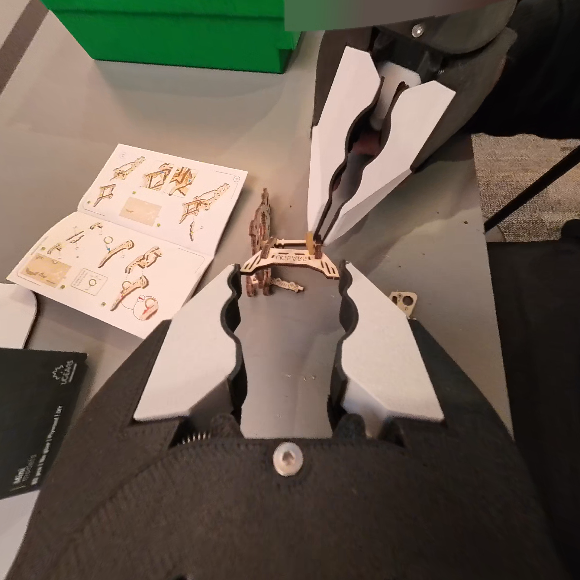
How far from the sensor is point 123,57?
31.0 cm

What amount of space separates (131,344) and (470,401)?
23.4 centimetres

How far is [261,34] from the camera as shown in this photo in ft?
0.81

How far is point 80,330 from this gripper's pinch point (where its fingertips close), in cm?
20.4

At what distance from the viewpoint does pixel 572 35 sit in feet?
0.55

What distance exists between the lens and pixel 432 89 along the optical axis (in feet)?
0.42

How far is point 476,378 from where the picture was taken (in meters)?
0.17

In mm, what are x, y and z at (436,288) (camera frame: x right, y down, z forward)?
(118, -2, 195)

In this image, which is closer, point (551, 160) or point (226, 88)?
point (226, 88)

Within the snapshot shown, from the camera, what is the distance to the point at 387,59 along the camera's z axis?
140 millimetres

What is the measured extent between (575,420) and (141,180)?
40.7cm

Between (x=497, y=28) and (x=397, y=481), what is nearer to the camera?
(x=397, y=481)

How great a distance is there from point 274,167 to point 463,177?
176 millimetres

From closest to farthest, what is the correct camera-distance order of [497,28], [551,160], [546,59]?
[497,28] < [546,59] < [551,160]

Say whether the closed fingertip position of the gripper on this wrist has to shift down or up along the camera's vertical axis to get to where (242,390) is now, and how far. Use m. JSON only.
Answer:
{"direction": "down", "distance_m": 0.047}

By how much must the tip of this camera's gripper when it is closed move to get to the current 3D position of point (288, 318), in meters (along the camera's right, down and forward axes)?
(-0.001, 0.039, 0.049)

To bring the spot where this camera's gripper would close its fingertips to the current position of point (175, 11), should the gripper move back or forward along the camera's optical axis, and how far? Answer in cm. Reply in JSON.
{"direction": "forward", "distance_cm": 9.3}

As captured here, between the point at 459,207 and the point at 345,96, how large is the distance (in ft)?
0.48

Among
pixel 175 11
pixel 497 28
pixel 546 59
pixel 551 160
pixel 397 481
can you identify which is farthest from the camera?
pixel 551 160

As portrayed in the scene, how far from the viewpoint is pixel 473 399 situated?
0.211 ft

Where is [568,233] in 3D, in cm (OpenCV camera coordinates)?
(28.7, -5.8, 25.1)

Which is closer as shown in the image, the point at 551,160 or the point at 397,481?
the point at 397,481

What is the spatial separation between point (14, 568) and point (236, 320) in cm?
7.8

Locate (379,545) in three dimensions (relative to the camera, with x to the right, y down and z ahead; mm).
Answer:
(14, 41, 39)

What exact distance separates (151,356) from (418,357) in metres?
0.08

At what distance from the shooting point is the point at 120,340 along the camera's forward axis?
0.21 metres

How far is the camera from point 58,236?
0.766 ft
